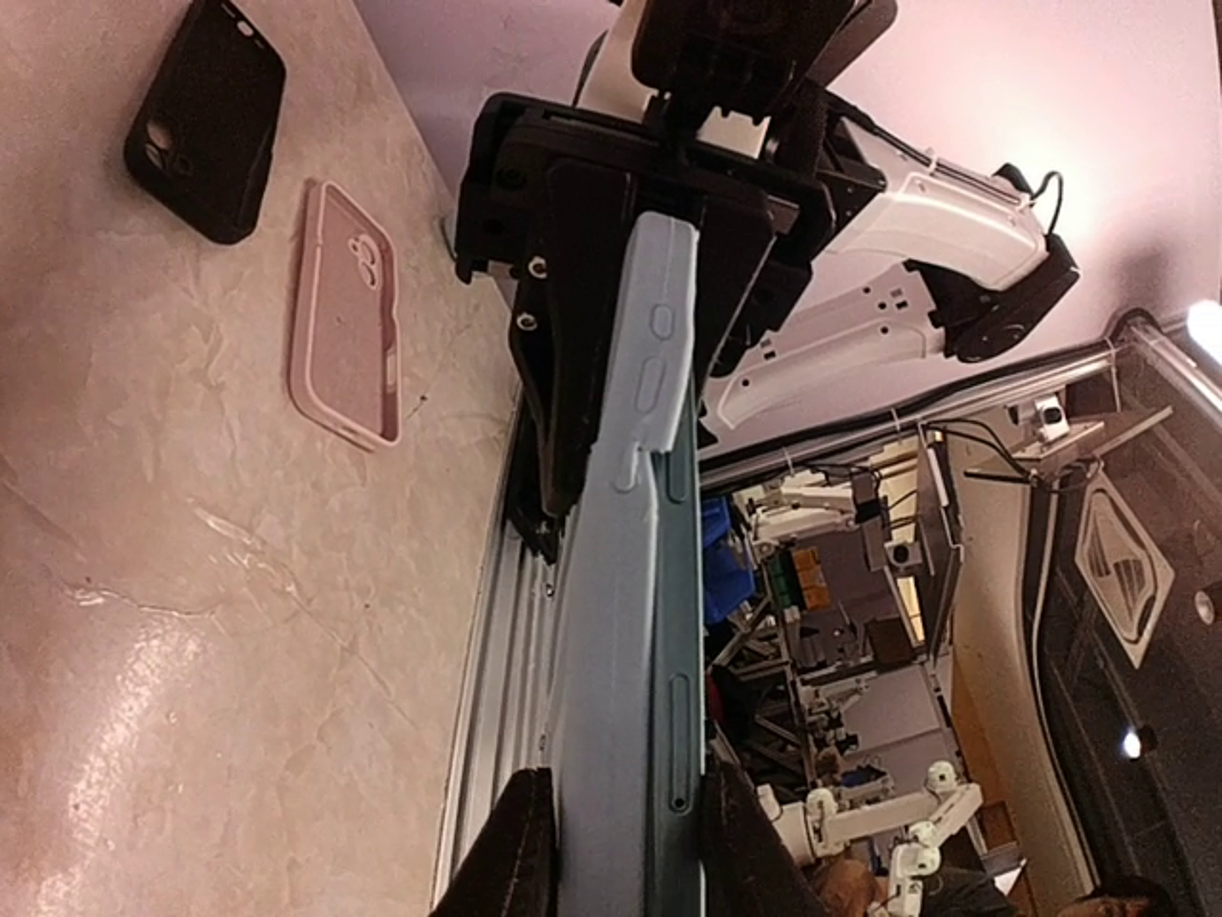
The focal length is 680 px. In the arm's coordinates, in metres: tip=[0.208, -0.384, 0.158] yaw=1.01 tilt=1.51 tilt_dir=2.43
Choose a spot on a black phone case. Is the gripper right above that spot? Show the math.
Black phone case: at (197, 151)
Going straight down, the gripper lands at: (95, 823)
Error right in the image: about -0.135 m (measured parallel to the ground, though from here the point appears right of the landing spot)
Error up in the image: about 0.226 m
Image right, in the arm's axes = (cos(yaw), sin(yaw)) = (cos(1.01), sin(1.01)) = (0.532, 0.847)
Image up, in the arm's axes = (-sin(yaw), cos(yaw)) = (-0.847, 0.532)
Move = error right * image right + error up * image up = -0.135 * (0.532, 0.847) + 0.226 * (-0.847, 0.532) = (-0.263, 0.006) m
New position = tip + move = (0.208, -0.384) + (-0.263, 0.006) = (-0.055, -0.378) m
Length of the move = sqrt((-0.263)^2 + 0.006^2) = 0.263 m
Lined up (within 0.02 m)? 0.263 >= 0.02, so no
